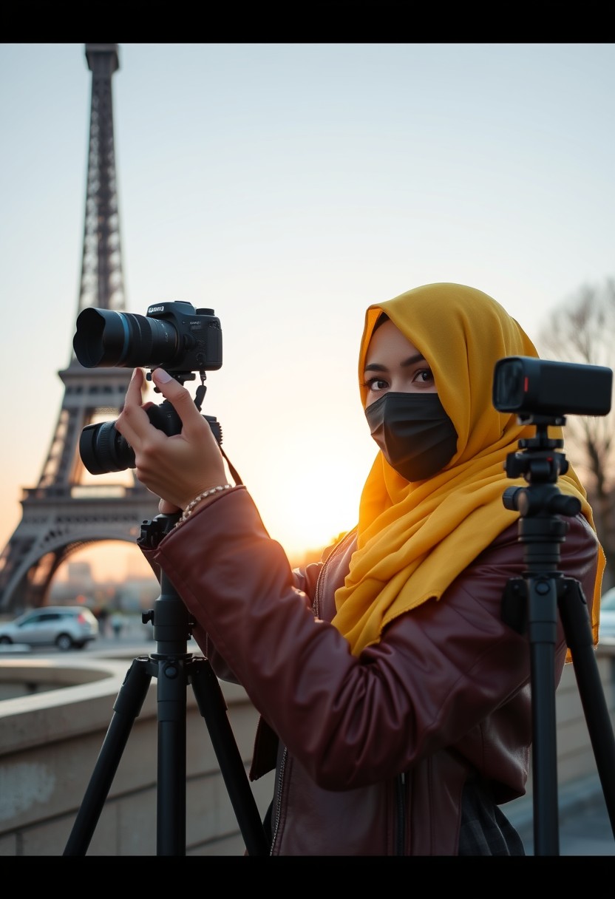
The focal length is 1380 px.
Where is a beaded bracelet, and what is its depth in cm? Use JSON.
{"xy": [199, 498], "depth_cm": 141.1}
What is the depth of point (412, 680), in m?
1.344
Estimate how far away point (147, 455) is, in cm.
141.9
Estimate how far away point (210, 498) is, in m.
1.399
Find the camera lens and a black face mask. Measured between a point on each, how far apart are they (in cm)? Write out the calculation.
Camera lens: at (123, 340), depth: about 151.8 cm
Black face mask: at (412, 433), depth: about 154.9 cm
Offset in the image plane: about 33.6 cm
Depth offset = 154.9 - 151.8 = 3.1 cm
Straight-line distance = sqrt(offset in the image plane^2 + depth offset^2) = sqrt(33.6^2 + 3.1^2) = 33.7 cm
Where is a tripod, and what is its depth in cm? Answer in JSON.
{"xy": [169, 725], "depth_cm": 156.9}
